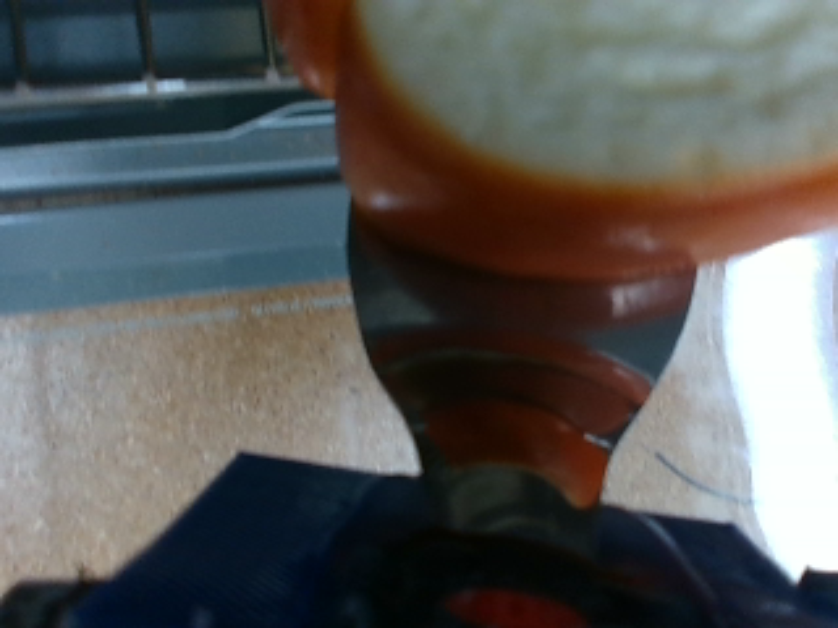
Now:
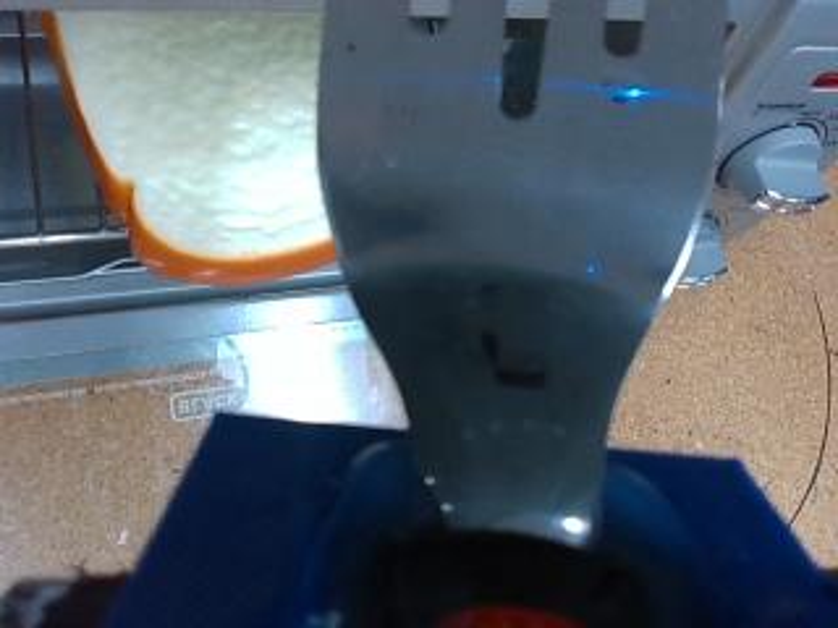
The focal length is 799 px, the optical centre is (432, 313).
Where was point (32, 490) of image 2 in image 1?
[171, 404]
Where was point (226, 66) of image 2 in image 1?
out of view
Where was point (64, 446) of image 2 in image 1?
[210, 345]
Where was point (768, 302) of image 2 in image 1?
out of view
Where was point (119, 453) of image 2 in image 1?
[283, 359]
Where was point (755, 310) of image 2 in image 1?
out of view
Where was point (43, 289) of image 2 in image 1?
[169, 154]
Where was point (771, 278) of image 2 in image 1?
out of view
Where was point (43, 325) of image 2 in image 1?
[173, 208]
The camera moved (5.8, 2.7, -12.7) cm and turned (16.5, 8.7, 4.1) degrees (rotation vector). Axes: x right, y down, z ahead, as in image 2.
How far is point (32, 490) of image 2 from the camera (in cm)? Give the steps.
In image 1: (171, 404)
Lens distortion: small
With the camera's turn undone = (171, 404) rotated by (-16.5, -8.7, -4.1) degrees = (15, 695)
Parallax in y = 695 - 490 = 205 px
Pixels from centre = 695 - 313 = 382 px
Depth = (focal length * move down - pixels from centre * move ahead) / parallax = (799 * 2.7 - 382 * (-12.7)) / 205 = (2157.3 - (-4851.4)) / 205 = 7008.7 / 205 = 34.2 cm
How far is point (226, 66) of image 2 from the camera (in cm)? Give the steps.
In image 1: out of view, so can't triangulate
Depth by eye ~ 25.5 cm
